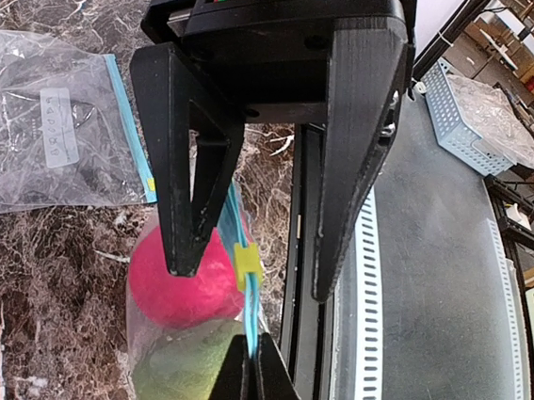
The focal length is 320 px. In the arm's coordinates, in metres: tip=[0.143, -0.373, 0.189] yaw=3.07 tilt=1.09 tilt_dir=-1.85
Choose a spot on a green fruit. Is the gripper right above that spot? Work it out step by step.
Green fruit: pixel (179, 371)
Going straight down, the gripper lands at: (217, 354)
Gap right in the picture ≈ -0.015 m
Gap up in the picture ≈ -0.008 m
Picture right, in the arm's axes = (cos(yaw), sin(yaw)) = (cos(3.07), sin(3.07)) = (-0.997, 0.072)
Picture up, in the arm's axes = (-sin(yaw), cos(yaw)) = (-0.072, -0.997)
Move = gap right × picture right + gap up × picture up = -0.015 × (-0.997, 0.072) + (-0.008) × (-0.072, -0.997) = (0.016, 0.007) m
Goal = tip + move = (0.143, -0.373) + (0.016, 0.007) = (0.159, -0.366) m
Distance to move = √(0.016² + 0.007²) = 0.017 m
Lined up (within 0.02 m)? 0.017 < 0.02, so yes
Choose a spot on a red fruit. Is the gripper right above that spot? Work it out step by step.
Red fruit: pixel (174, 301)
Going straight down, the gripper lands at: (217, 354)
Gap right in the picture ≈ -0.017 m
Gap up in the picture ≈ 0.028 m
Picture right, in the arm's axes = (cos(yaw), sin(yaw)) = (cos(3.07), sin(3.07)) = (-0.997, 0.072)
Picture up, in the arm's axes = (-sin(yaw), cos(yaw)) = (-0.072, -0.997)
Move = gap right × picture right + gap up × picture up = -0.017 × (-0.997, 0.072) + 0.028 × (-0.072, -0.997) = (0.015, -0.029) m
Goal = tip + move = (0.143, -0.373) + (0.015, -0.029) = (0.158, -0.402) m
Distance to move = √(0.015² + (-0.029)²) = 0.033 m
Lined up (within 0.02 m)? 0.033 ≥ 0.02, so no
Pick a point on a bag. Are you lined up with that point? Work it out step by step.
Bag: pixel (56, 141)
Going straight down, the gripper lands at: (217, 354)
Gap right in the picture ≈ -0.145 m
Gap up in the picture ≈ 0.189 m
Picture right, in the arm's axes = (cos(yaw), sin(yaw)) = (cos(3.07), sin(3.07)) = (-0.997, 0.072)
Picture up, in the arm's axes = (-sin(yaw), cos(yaw)) = (-0.072, -0.997)
Move = gap right × picture right + gap up × picture up = -0.145 × (-0.997, 0.072) + 0.189 × (-0.072, -0.997) = (0.131, -0.199) m
Goal = tip + move = (0.143, -0.373) + (0.131, -0.199) = (0.274, -0.572) m
Distance to move = √(0.131² + (-0.199)²) = 0.238 m
Lined up (within 0.02 m)? 0.238 ≥ 0.02, so no
